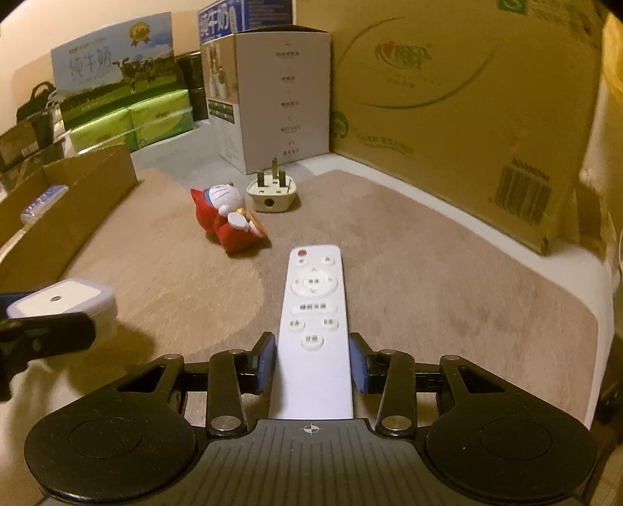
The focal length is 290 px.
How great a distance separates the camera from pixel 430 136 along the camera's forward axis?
0.270 m

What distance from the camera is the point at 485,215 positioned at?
26.3 centimetres

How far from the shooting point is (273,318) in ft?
0.610

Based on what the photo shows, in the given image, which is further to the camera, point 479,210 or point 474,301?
point 479,210

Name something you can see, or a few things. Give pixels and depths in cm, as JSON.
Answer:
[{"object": "flat white remote control", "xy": [314, 311], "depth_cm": 15.3}]

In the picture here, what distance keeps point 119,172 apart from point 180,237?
0.173 m

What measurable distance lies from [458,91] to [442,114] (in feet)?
0.108

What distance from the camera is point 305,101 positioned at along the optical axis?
0.329m

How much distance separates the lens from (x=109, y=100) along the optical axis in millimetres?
419

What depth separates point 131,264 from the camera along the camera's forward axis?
22.6 centimetres

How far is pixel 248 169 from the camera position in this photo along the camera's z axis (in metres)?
0.342

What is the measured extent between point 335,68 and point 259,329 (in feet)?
1.101

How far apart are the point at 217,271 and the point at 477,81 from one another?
288 millimetres

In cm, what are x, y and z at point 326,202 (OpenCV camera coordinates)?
(1.6, -6.8, 29.2)

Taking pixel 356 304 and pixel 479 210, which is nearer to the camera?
pixel 356 304

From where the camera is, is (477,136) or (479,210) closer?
(477,136)

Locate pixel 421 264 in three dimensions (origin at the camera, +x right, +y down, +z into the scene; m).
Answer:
(0.088, -0.004, 0.222)

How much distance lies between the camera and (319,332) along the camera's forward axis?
141mm
